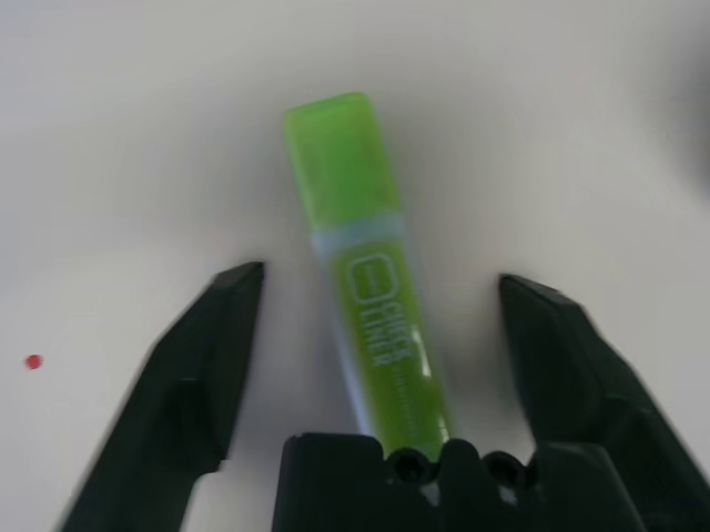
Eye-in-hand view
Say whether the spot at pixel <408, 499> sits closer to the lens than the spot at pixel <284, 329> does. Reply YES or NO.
YES.

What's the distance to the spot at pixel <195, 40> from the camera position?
12 cm.

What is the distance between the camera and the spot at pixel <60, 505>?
12 cm.

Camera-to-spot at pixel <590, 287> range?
11 cm.

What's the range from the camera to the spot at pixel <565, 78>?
12 cm.

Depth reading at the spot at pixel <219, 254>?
12 cm.

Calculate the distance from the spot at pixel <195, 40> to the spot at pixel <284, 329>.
9 cm.

